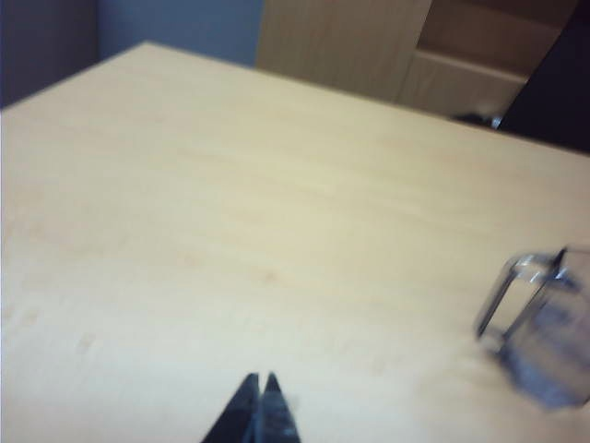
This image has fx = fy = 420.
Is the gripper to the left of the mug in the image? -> yes
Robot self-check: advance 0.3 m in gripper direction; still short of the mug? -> no
